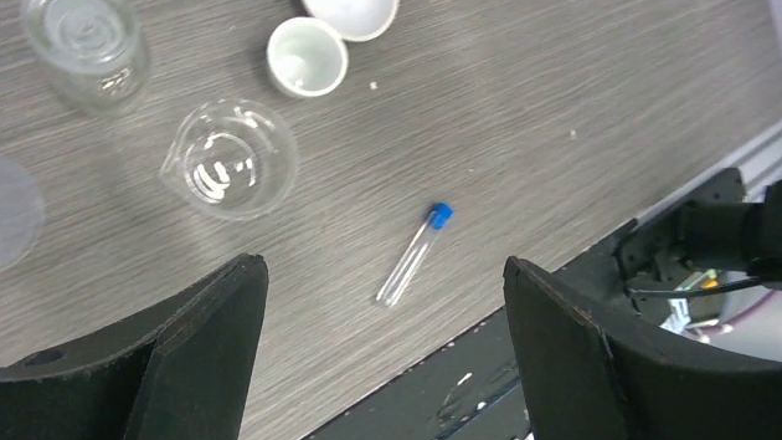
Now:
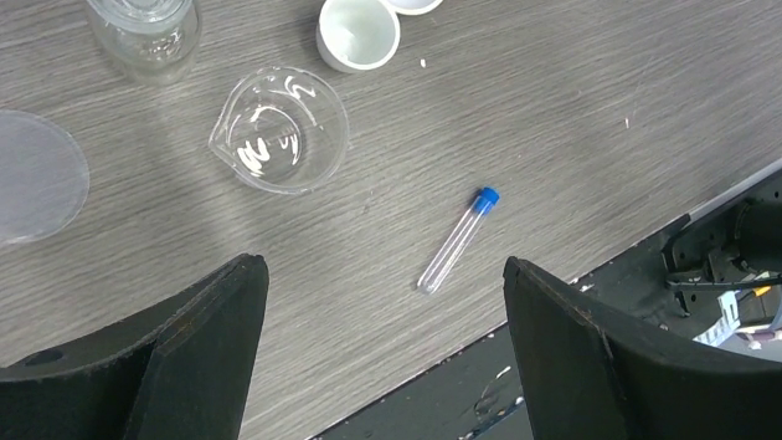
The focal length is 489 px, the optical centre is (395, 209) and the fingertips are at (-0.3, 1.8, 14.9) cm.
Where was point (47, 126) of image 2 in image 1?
[0, 161]
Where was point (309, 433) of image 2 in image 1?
out of view
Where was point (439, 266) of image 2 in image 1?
[397, 280]
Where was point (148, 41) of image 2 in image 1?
[98, 80]
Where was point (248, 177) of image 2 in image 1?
[202, 204]
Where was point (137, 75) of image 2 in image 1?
[89, 109]
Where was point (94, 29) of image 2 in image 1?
[44, 69]
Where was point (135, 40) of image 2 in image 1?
[85, 80]
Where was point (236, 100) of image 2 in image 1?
[187, 130]
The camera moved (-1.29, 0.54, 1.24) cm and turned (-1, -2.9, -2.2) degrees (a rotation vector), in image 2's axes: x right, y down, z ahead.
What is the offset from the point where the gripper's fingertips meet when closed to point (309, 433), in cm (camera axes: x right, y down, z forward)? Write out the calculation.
Same point in image 1: out of view, so can't triangulate
Depth by eye ≈ 29.5 cm
Right of the camera = (x - centre x) · depth / focal length = (309 - 395) · 29.5 / 489 = -5.2 cm
Down from the camera = (y - centre y) · depth / focal length = (433 - 209) · 29.5 / 489 = 13.5 cm
Offset = (right, down, depth) - fingertips = (-5.2, 13.5, 29.5) - (-0.3, 1.8, 14.9) = (-4.9, 11.7, 14.6) cm
Between the fingers? no
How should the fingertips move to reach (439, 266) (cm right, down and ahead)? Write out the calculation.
Same point in image 1: (397, 280)
Lens distortion: small
With the camera's turn undone = (397, 280) rotated by (1, 2.9, 2.2) degrees = (419, 272)
Disparity in x = 419 - 439 = -20 px
Pixels from centre = 419 - 395 = 24 px
Depth = (focal length · move right - pixels from centre · move ahead) / disparity = (489 · (-1.29) - 24 · 1.24) / (-20) = (-630.81 - 29.76) / (-20) = -660.57 / (-20) = 33.0 cm
Right of the camera = (x - centre x) · depth / focal length = (439 - 395) · 33.0 / 489 = 3.0 cm
Down from the camera = (y - centre y) · depth / focal length = (266 - 209) · 33.0 / 489 = 3.8 cm
Offset = (right, down, depth) - fingertips = (3.0, 3.8, 33.0) - (-0.3, 1.8, 14.9) = (3.3, 2.0, 18.1) cm
Between the fingers? no
